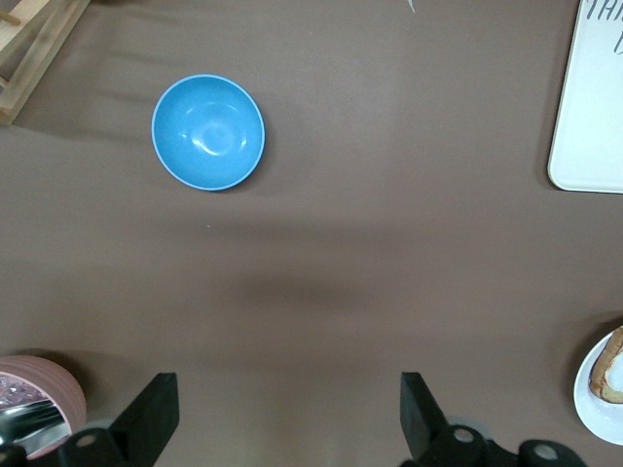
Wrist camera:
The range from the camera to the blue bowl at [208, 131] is 19.4 in.
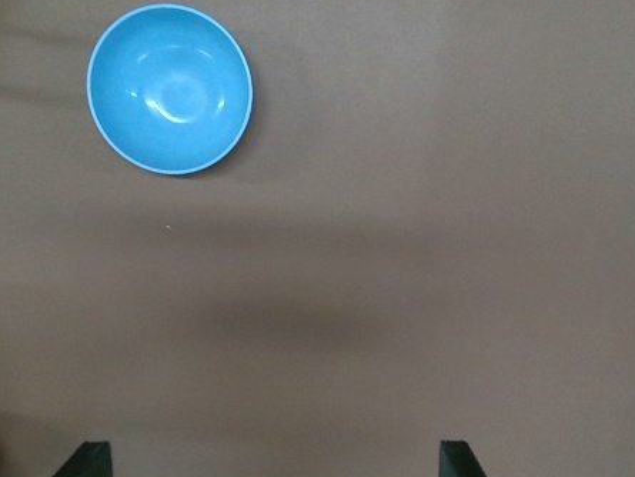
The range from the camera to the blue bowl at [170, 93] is 19.4 in.
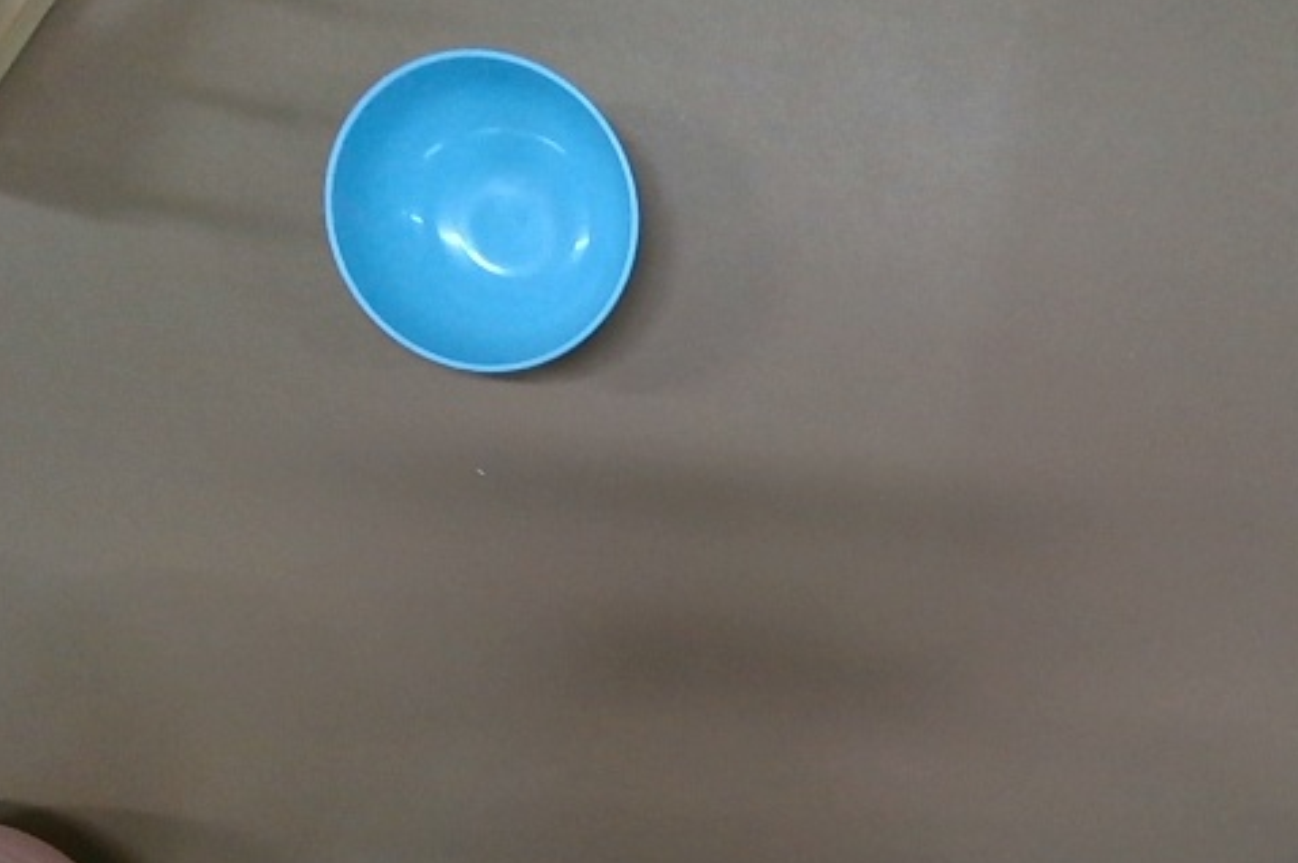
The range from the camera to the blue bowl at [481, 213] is 19.4 in.
